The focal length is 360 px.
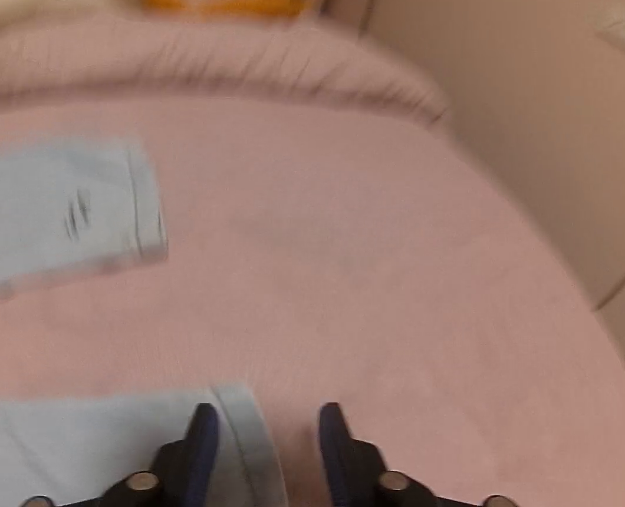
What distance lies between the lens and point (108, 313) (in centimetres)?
14.7

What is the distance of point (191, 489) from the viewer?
2.58 inches

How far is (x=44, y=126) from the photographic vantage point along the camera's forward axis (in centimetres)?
25.5

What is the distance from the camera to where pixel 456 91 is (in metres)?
0.902

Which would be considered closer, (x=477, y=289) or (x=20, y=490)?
(x=20, y=490)

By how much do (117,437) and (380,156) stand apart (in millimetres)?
312

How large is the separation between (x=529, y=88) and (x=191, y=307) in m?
0.923

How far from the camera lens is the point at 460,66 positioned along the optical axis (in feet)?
2.852

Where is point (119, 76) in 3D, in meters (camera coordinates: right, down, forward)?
(-0.193, -0.199, 0.314)

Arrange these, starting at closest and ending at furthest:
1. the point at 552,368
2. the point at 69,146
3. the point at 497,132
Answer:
the point at 552,368 < the point at 69,146 < the point at 497,132

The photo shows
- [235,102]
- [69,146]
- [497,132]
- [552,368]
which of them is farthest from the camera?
[497,132]

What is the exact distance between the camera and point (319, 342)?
0.550 ft

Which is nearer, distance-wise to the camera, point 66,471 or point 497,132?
point 66,471

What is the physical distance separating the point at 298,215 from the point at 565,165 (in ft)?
2.476

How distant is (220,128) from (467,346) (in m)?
0.260

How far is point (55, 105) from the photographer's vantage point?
0.288 m

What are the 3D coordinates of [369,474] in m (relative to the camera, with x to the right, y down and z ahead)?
(0.015, 0.051, 0.074)

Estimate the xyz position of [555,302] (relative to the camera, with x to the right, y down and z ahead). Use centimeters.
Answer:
(21.1, 3.1, 26.1)

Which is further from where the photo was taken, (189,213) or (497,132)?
(497,132)

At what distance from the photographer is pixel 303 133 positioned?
0.331 meters

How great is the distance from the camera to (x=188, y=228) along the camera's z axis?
0.656 feet

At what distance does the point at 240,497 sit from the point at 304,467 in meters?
0.028

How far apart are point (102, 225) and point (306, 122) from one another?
0.236 metres
